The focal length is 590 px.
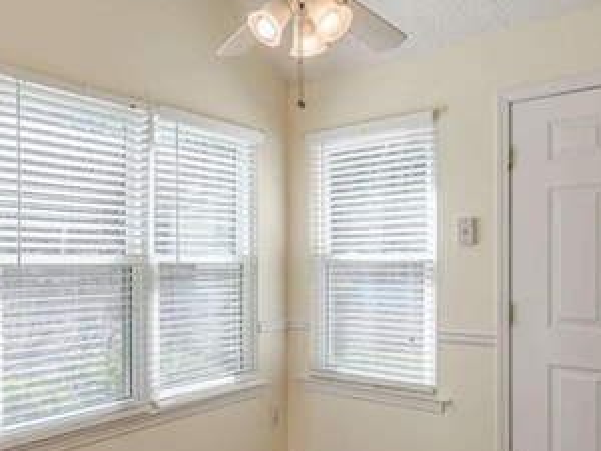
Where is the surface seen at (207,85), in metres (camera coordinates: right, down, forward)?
(-0.52, -0.75, 3.23)

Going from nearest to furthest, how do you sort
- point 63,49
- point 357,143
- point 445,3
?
point 63,49 → point 445,3 → point 357,143

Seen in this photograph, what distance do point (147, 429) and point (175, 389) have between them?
0.88 ft

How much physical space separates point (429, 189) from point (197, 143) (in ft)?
4.18

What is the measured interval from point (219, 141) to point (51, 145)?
3.57 ft

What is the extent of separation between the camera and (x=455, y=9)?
9.99ft

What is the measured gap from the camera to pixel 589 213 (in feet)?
9.30

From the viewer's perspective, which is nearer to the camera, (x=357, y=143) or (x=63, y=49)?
(x=63, y=49)

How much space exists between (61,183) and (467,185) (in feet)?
6.57

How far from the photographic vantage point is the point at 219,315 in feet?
10.8

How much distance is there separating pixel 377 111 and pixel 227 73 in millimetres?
877

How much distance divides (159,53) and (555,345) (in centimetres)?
238

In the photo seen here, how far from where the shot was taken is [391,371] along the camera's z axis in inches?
133

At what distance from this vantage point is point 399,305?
11.1 feet

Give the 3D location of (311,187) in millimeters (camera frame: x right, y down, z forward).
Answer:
(53, -226, 3718)

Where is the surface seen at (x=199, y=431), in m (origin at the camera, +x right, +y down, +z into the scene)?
(-0.55, 1.11, 3.07)

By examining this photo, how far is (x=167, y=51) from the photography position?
3.00m

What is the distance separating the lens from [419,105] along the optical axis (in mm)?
3335

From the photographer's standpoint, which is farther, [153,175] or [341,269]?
[341,269]

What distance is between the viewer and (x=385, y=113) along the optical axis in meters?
3.44

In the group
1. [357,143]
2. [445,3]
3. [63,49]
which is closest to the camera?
[63,49]

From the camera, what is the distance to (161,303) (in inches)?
116
